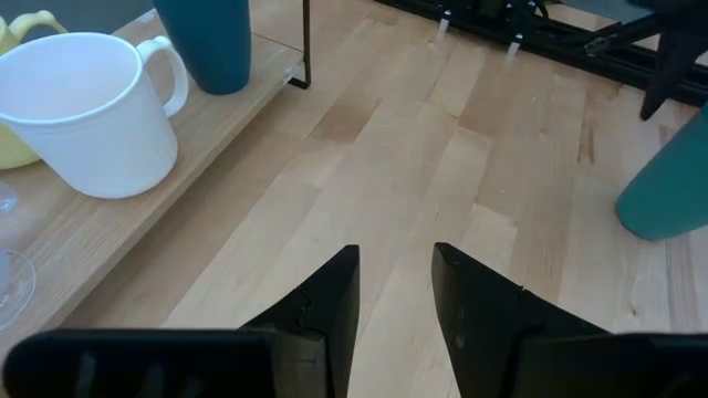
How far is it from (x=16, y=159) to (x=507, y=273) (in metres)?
0.41

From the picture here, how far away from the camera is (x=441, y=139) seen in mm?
417

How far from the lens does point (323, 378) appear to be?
66 millimetres

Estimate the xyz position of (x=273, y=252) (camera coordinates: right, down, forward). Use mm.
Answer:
(-73, 43, 315)

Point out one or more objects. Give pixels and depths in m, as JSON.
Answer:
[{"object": "white mug", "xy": [95, 116], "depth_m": 0.210}, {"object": "dark green cup", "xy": [669, 189], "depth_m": 0.311}]

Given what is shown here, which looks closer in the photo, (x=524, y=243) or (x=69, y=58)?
(x=69, y=58)

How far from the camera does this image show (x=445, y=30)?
553mm

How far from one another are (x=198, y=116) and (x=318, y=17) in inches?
11.86

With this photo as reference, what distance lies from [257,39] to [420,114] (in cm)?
21.1

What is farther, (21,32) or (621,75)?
(621,75)

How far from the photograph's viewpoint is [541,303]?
68 mm

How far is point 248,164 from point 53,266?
17.9 centimetres

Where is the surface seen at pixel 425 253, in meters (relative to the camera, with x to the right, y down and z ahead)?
(0.063, 0.046, 0.330)

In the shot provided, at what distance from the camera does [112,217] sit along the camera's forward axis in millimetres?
271

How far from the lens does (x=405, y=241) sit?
33.5cm

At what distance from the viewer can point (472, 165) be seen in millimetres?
399

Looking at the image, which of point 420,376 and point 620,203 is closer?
point 420,376

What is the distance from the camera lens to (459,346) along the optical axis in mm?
83
